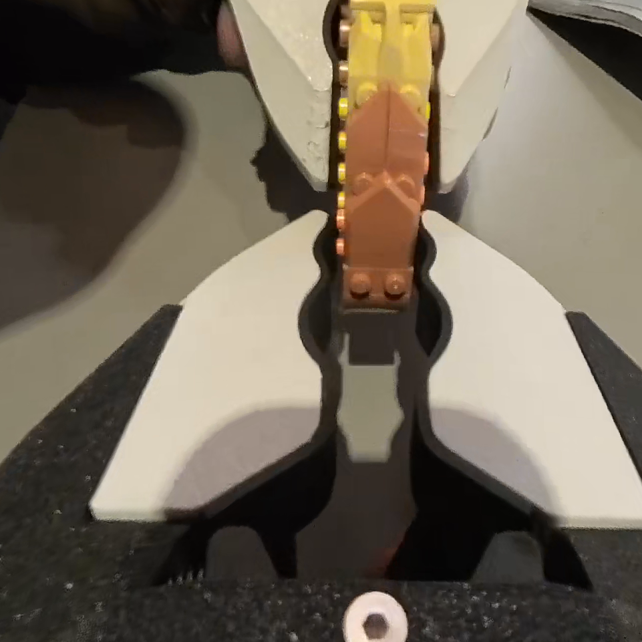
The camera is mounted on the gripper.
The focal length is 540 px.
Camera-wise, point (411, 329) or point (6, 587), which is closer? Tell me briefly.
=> Point (6, 587), by the look of it.
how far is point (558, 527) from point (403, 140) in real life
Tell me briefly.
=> I'd say 70 mm.
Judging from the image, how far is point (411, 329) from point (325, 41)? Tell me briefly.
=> My estimate is 110 mm.
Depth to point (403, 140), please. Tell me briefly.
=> 100 mm, roughly.
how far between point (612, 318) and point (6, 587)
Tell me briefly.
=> ~183 mm
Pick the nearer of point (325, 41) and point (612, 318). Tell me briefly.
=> That's point (325, 41).
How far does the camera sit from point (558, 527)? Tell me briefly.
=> About 64 mm.
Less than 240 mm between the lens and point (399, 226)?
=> yes
